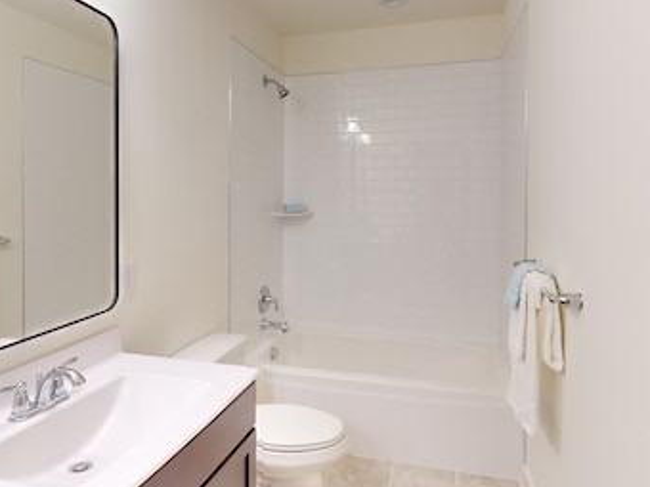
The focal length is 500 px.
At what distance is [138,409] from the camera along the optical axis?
1418mm

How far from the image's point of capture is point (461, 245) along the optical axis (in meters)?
3.27

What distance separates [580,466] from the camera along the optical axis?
4.79 ft

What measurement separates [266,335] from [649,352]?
243cm

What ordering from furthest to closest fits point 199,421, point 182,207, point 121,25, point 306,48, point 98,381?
1. point 306,48
2. point 182,207
3. point 121,25
4. point 98,381
5. point 199,421

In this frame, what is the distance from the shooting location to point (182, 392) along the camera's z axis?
1.42m

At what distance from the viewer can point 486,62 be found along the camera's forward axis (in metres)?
3.21

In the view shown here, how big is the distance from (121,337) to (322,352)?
1832 millimetres

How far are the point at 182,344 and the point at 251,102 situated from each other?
1.53 metres

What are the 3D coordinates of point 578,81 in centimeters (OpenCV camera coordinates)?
(78, -49, 158)

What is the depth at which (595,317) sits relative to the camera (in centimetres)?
138

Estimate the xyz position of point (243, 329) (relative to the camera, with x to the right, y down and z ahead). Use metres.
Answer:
(-0.48, 0.51, 2.89)

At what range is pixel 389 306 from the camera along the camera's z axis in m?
3.41

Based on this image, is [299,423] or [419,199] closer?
[299,423]

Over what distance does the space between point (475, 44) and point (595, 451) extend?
2619 mm

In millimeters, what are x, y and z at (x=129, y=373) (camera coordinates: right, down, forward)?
(-616, 411, 1518)

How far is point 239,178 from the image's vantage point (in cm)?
285

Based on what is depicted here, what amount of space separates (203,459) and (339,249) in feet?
7.82

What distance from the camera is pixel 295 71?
358 centimetres

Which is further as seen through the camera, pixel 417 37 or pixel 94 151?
pixel 417 37

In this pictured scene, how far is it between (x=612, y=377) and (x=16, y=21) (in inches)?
71.8

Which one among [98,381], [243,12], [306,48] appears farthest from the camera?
[306,48]

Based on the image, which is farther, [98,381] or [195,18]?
[195,18]
